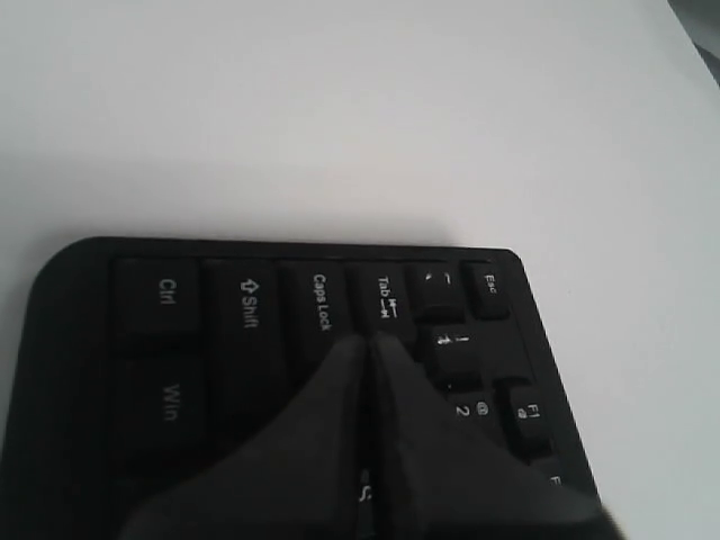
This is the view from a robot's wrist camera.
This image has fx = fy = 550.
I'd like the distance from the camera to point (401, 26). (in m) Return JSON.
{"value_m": 0.245}

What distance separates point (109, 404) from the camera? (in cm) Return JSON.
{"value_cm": 11.4}

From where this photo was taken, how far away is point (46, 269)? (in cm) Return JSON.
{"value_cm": 12.5}

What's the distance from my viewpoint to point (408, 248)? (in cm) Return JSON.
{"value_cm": 16.8}

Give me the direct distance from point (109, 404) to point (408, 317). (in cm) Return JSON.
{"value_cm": 7.6}

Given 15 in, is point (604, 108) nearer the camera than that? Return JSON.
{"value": true}

